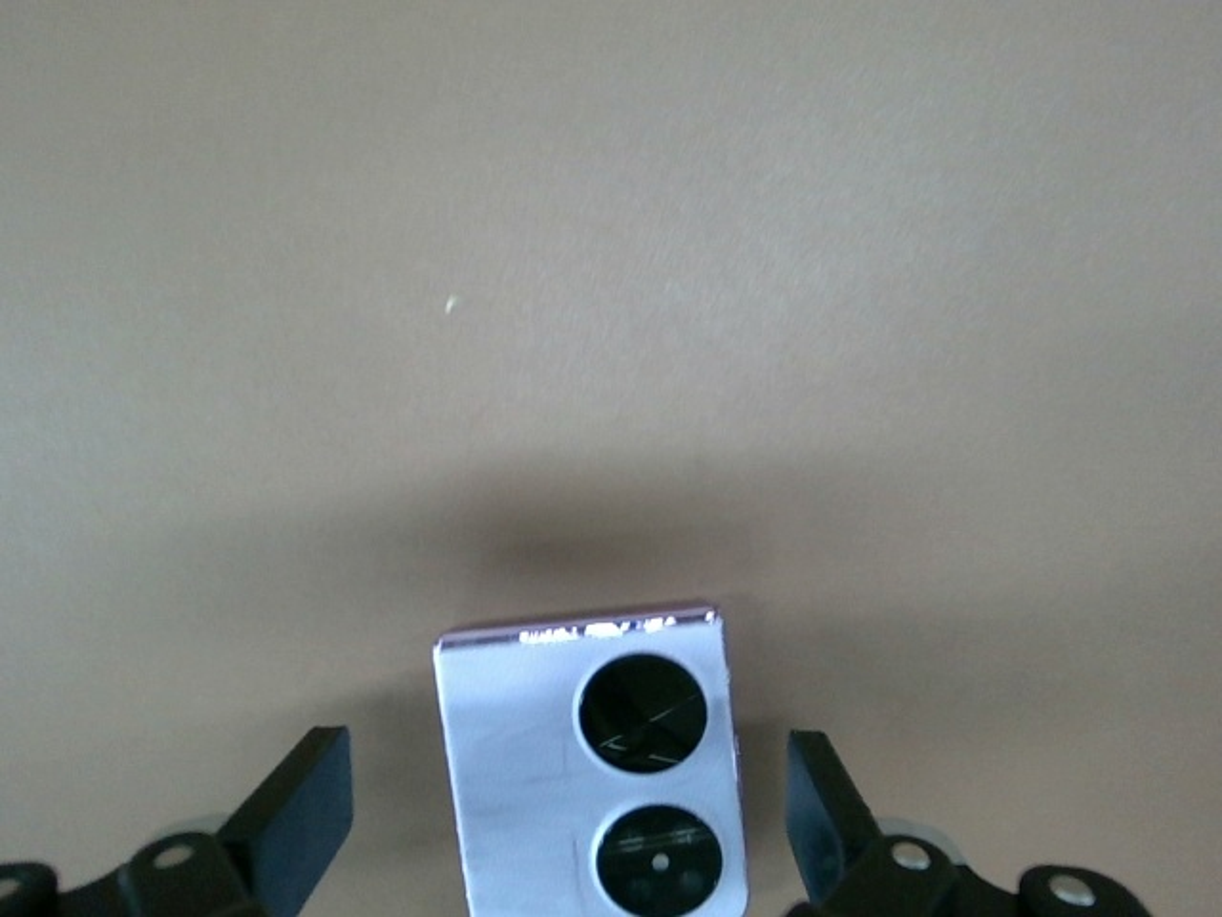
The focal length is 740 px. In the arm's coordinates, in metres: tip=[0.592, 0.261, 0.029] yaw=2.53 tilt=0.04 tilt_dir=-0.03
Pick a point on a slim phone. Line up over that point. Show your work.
Slim phone: at (592, 753)
Where the gripper would land: (578, 706)
Offset right in the image ≈ 0.003 m
Offset up in the image ≈ -0.013 m
Image right, in the arm's axes = (cos(yaw), sin(yaw)) = (cos(2.53), sin(2.53)) = (-0.819, 0.574)
Image up, in the arm's axes = (-sin(yaw), cos(yaw)) = (-0.574, -0.819)
Move = offset right · image right + offset up · image up = 0.003 · (-0.819, 0.574) + (-0.013) · (-0.574, -0.819) = (0.005, 0.012) m
Target = tip + move = (0.592, 0.261) + (0.005, 0.012) = (0.597, 0.273) m
Length of the move = √(0.005² + 0.012²) = 0.013 m
Lined up before the move (within 0.02 m)? 0.013 < 0.02, so yes
